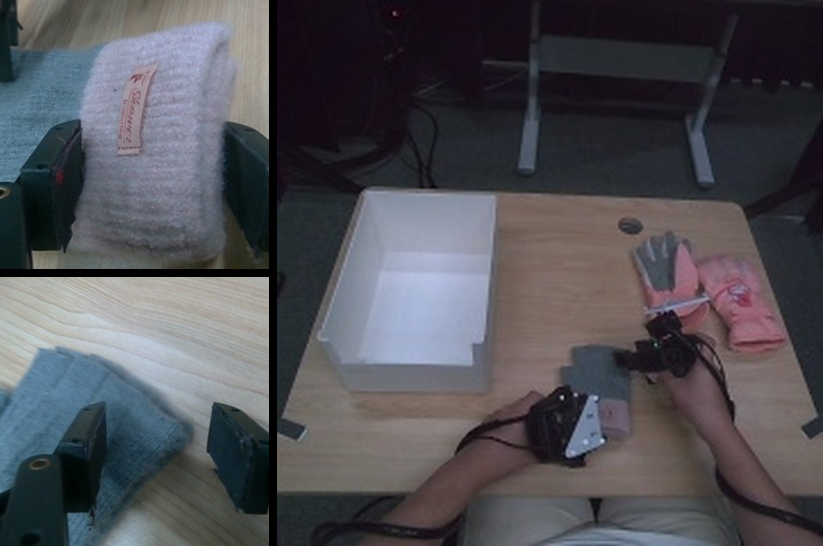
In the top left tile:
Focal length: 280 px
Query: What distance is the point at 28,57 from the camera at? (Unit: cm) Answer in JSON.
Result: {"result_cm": 18.1}
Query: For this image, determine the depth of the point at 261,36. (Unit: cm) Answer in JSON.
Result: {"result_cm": 13.0}
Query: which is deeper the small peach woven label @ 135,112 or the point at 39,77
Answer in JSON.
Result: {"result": "point at 39,77"}
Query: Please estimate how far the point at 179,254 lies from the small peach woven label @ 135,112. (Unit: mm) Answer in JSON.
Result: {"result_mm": 49}
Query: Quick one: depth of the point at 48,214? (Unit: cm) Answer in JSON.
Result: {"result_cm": 7.1}
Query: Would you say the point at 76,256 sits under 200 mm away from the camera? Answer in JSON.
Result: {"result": true}
